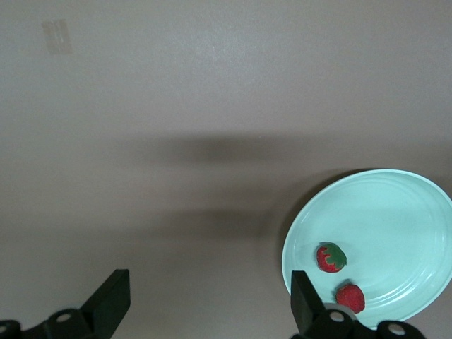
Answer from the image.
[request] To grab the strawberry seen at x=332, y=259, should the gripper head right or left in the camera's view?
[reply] right
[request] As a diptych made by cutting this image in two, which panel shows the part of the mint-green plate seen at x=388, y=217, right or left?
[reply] right
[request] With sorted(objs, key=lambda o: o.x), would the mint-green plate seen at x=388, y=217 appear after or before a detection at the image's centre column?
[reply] after
